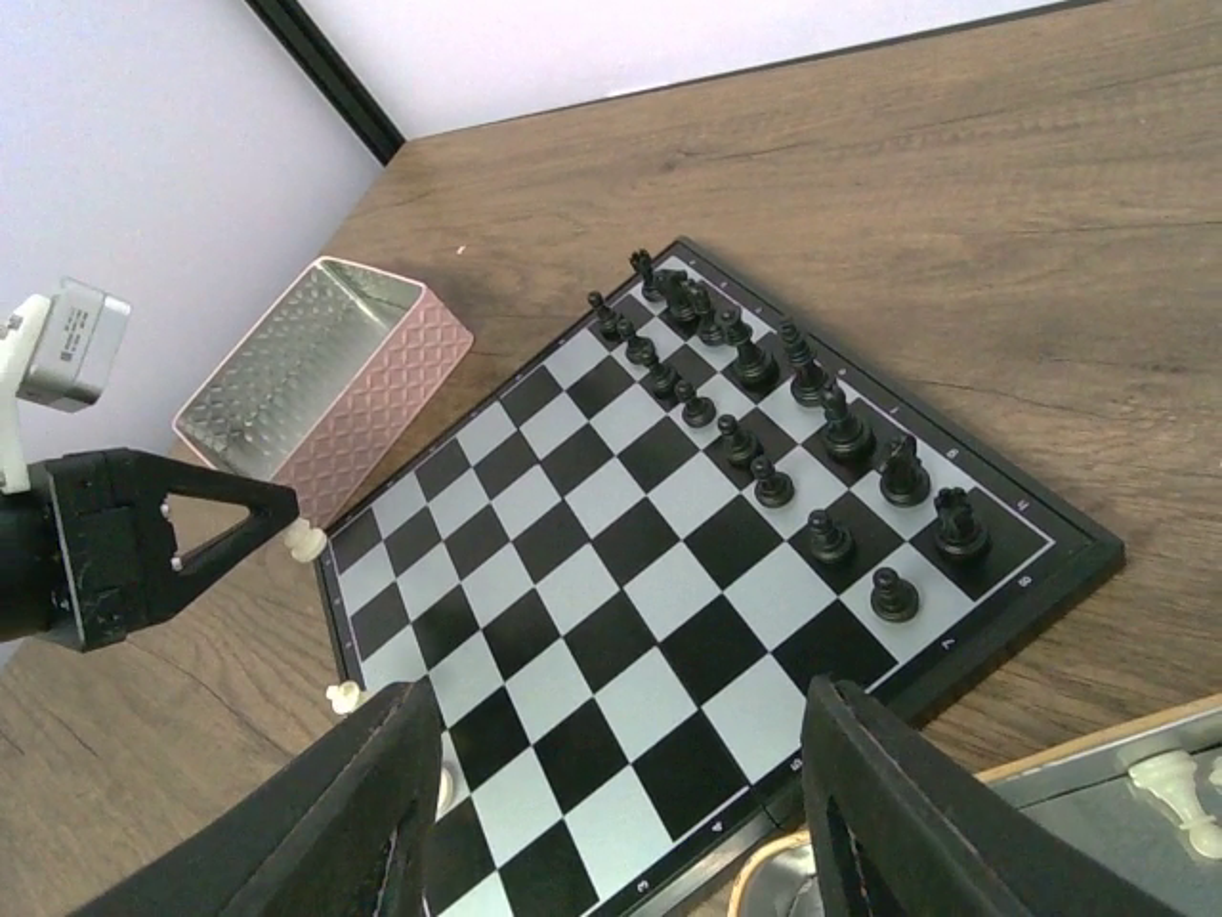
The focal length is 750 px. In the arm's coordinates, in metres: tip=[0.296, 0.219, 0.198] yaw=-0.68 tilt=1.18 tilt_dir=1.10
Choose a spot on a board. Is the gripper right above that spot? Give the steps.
Board: at (621, 625)
Where the gripper would land: below the image
Error right in the image ≈ -0.081 m
Error up in the image ≈ 0.107 m
Image right, in the arm's axes = (cos(yaw), sin(yaw)) = (cos(-0.68), sin(-0.68)) = (0.778, -0.629)
Image up, in the arm's axes = (-sin(yaw), cos(yaw)) = (0.629, 0.778)
Move = error right · image right + error up · image up = -0.081 · (0.778, -0.629) + 0.107 · (0.629, 0.778) = (0.004, 0.134) m
New position = tip + move = (0.296, 0.219) + (0.004, 0.134) = (0.300, 0.353) m
Length of the move = √(0.004² + 0.134²) = 0.134 m
Lined up (within 0.02 m)? 0.134 ≥ 0.02, so no
